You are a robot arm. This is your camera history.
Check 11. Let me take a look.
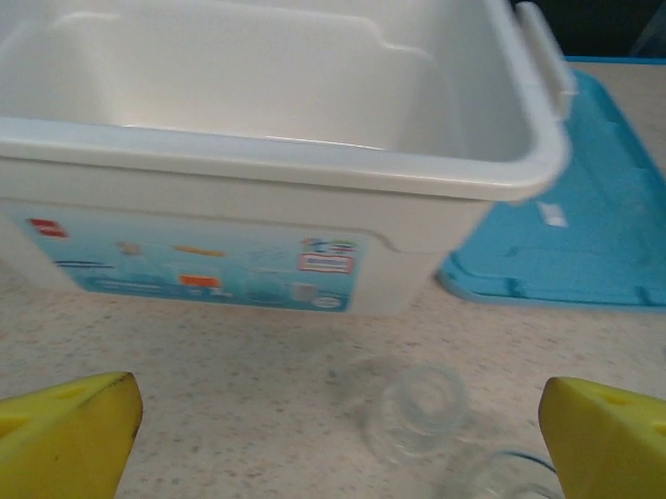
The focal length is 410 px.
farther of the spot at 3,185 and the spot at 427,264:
spot at 427,264
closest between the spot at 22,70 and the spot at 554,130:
spot at 554,130
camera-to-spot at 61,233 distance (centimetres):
20.7
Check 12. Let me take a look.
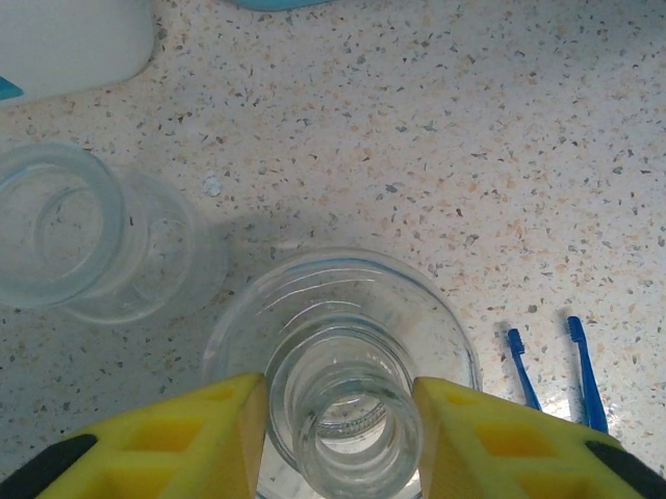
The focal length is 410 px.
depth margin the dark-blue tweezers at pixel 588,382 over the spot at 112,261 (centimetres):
7.2
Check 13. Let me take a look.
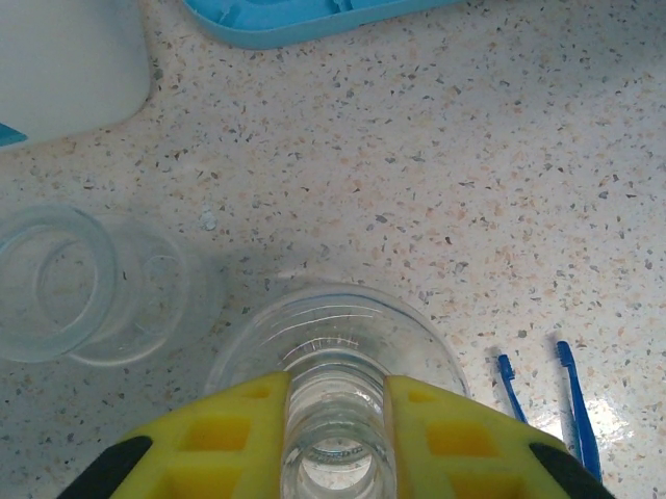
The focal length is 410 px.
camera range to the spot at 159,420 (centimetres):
6.8
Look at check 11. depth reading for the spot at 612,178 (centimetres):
40.5
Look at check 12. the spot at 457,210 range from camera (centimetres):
16.5
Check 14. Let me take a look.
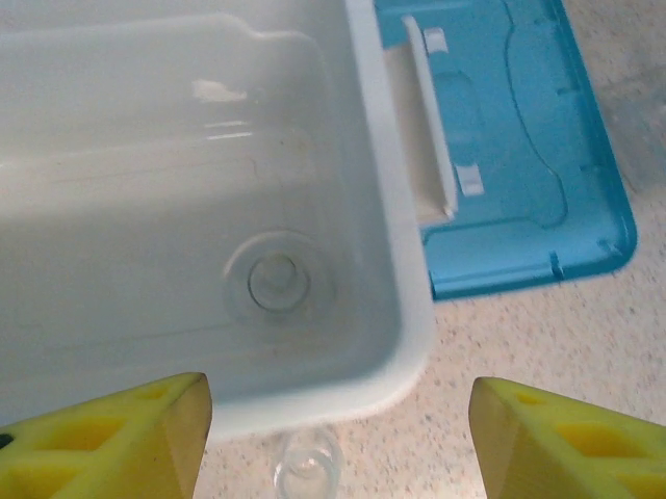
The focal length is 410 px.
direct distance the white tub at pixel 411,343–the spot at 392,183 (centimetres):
6.3
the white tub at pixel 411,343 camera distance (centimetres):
14.8
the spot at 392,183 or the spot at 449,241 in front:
spot at 392,183
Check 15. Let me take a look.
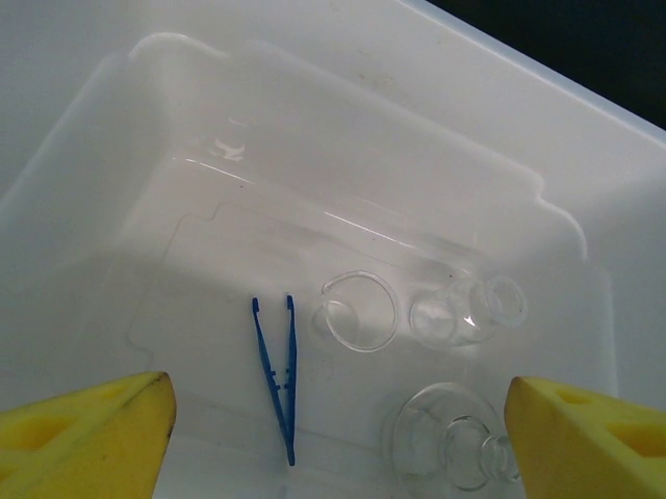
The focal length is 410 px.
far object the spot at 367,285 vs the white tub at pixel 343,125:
spot at 367,285
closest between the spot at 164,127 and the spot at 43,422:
spot at 43,422
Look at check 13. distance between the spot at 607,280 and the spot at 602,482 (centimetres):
14.0
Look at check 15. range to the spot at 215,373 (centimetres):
26.0
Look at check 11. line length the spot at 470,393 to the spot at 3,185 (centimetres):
28.4
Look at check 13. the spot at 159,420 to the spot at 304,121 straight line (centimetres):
13.8
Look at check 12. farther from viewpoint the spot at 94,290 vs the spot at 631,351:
spot at 631,351
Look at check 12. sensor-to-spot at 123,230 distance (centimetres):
8.3
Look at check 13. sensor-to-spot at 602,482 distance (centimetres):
5.3
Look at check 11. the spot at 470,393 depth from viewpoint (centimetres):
27.4
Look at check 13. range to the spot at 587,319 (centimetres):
16.5
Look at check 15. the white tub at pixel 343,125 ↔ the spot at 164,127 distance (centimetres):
12.3
